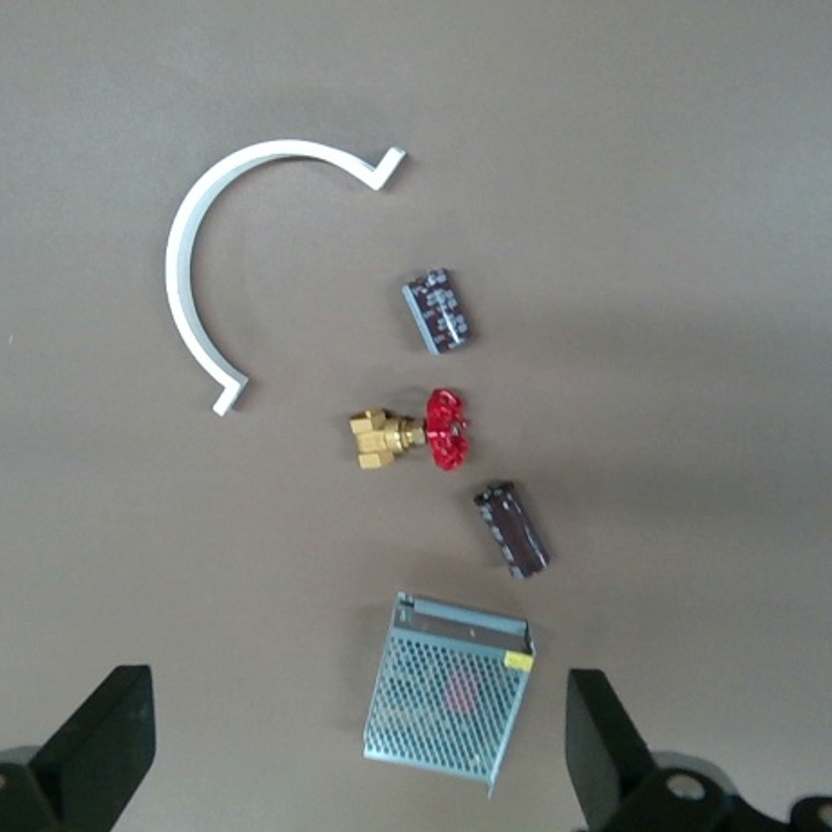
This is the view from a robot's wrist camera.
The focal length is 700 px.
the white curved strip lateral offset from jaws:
left 13.0 cm
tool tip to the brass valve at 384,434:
29.7 cm
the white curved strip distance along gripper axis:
28.2 cm
